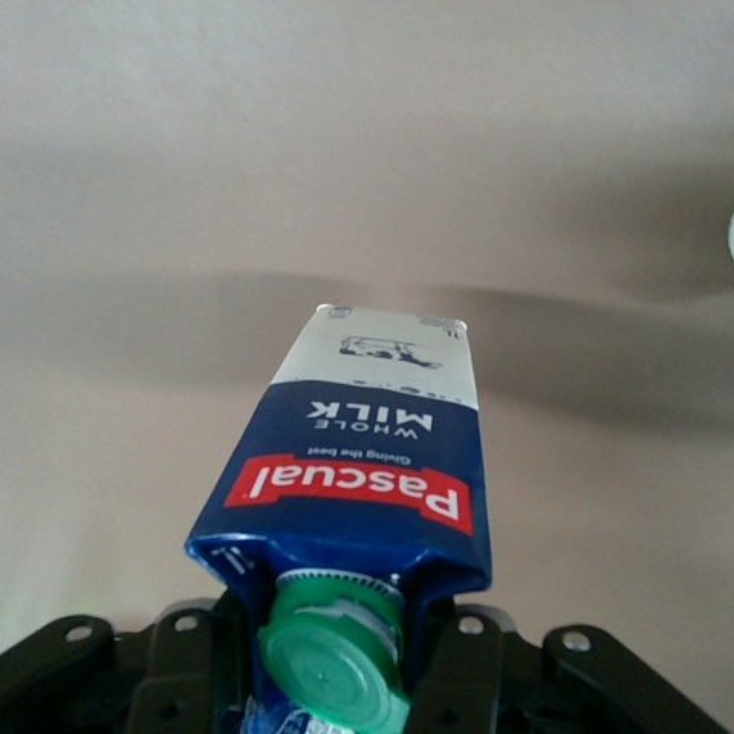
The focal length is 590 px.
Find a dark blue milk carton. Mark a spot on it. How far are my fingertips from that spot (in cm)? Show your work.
Where the fingertips would meet: pixel (346, 597), depth ~ 16.4 cm
Dark blue milk carton: pixel (343, 520), depth ~ 12.0 cm
Forward = object depth - fingertip depth = 12.0 - 16.4 = -4.4 cm
Right of the fingertips ~ 0.2 cm
Down from the fingertips ~ -3.3 cm
Total distance = sqrt(forward**2 + right**2 + down**2) = sqrt((-4.4)**2 + 0.2**2 + (-3.3)**2) = 5.5 cm
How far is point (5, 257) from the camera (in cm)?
44.4
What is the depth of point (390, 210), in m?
0.401
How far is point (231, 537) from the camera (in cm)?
11.6
